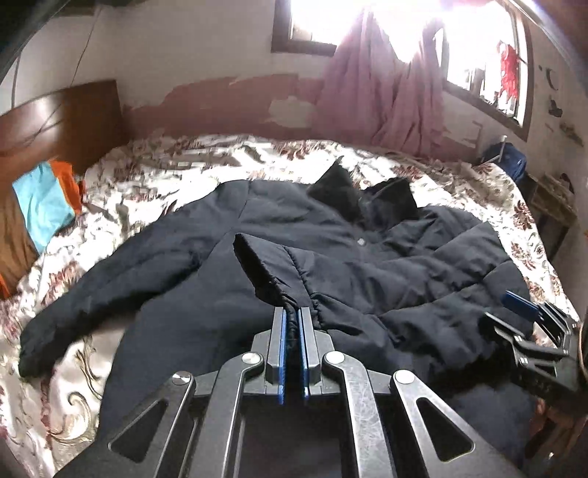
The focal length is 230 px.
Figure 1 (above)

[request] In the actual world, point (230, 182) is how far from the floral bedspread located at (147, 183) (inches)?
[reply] about 19.6 inches
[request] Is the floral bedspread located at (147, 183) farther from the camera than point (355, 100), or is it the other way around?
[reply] point (355, 100)
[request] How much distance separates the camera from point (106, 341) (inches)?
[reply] about 6.1 inches
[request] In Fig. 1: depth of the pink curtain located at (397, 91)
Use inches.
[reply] about 30.1 inches
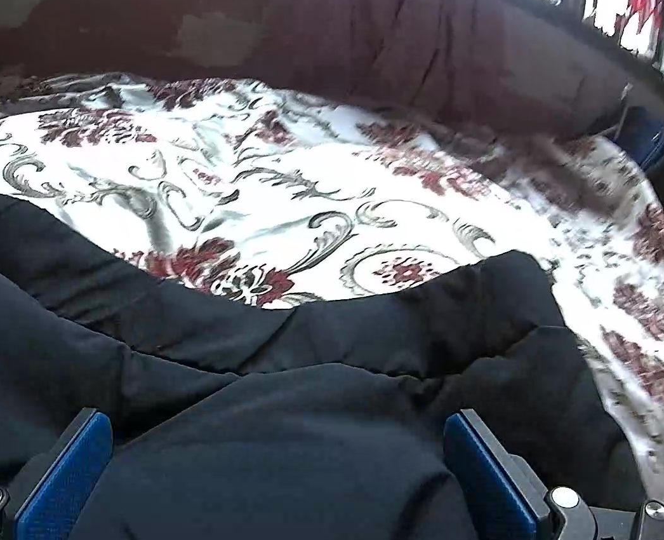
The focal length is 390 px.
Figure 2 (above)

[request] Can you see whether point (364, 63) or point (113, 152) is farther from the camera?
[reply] point (364, 63)
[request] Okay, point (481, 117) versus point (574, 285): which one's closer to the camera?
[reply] point (574, 285)
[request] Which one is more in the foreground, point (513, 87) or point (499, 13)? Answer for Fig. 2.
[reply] point (499, 13)
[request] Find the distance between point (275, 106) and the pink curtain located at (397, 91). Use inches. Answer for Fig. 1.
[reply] about 23.4 inches
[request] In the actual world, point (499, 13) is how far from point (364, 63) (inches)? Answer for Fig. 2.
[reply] about 17.3 inches
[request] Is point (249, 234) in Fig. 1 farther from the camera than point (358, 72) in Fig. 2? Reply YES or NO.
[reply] NO
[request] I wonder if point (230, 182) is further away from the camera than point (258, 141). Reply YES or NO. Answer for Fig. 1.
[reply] NO
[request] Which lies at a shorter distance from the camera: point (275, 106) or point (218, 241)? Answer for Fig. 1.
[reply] point (218, 241)
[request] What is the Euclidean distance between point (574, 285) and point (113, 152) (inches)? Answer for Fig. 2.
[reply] about 18.7 inches
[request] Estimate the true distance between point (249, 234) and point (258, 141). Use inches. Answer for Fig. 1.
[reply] about 25.4 inches
